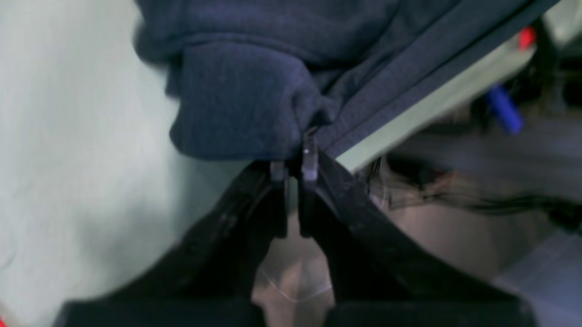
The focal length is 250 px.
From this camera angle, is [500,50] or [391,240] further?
[500,50]

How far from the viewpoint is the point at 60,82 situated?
0.138 m

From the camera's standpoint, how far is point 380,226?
0.067 metres

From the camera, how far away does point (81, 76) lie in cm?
14.0

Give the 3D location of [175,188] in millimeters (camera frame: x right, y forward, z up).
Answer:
(-79, 162, -15)

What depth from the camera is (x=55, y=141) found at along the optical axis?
143 millimetres

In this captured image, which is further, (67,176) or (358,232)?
(67,176)

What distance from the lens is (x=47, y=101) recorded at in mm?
139

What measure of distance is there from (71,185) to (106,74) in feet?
0.232

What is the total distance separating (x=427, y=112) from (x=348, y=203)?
14.1cm

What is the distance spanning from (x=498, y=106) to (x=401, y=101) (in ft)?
0.490

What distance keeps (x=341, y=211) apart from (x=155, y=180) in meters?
0.135

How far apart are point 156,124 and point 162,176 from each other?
33 millimetres

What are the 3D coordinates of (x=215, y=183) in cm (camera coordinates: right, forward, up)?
(-5.4, 16.5, -1.2)

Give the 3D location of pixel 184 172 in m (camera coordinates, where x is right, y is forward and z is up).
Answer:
(-0.072, 0.161, -0.004)

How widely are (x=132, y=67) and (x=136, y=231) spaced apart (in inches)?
4.07

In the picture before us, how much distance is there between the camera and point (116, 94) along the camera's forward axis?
145mm

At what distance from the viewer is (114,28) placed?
139mm

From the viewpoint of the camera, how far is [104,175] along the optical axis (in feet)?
0.497

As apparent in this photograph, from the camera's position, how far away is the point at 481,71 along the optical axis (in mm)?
184
